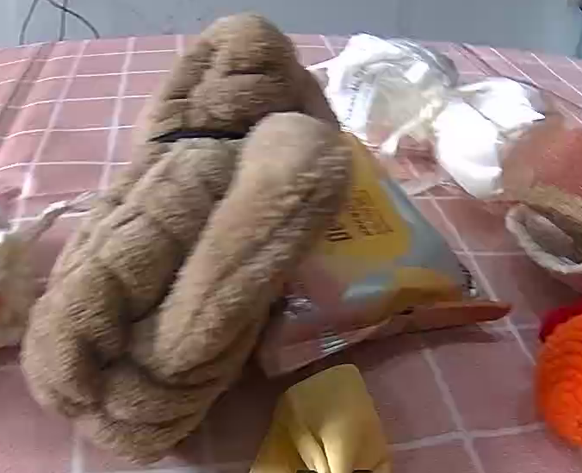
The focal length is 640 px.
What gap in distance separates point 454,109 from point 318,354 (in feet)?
0.467

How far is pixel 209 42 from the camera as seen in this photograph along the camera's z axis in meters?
0.196

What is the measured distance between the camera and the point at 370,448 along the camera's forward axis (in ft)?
0.473

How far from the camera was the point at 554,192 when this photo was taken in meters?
0.213

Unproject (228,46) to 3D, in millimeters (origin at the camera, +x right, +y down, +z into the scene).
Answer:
(-19, -58, 189)

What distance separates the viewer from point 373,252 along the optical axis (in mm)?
219

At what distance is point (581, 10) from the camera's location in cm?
147.8

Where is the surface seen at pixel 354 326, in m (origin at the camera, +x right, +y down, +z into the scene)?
(0.020, 0.028, 0.199)

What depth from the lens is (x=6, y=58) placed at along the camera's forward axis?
18.39 inches

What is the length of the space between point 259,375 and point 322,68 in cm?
17.0

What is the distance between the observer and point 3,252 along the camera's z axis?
0.189 m

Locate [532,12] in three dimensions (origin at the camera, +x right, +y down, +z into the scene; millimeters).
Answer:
(599, -593, 1497)

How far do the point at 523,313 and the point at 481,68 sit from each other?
0.308 m

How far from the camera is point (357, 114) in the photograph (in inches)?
11.83

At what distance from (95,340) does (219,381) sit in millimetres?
32

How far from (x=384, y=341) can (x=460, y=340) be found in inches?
1.10

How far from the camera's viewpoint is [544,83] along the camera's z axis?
1.578 ft

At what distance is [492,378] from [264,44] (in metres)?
0.132
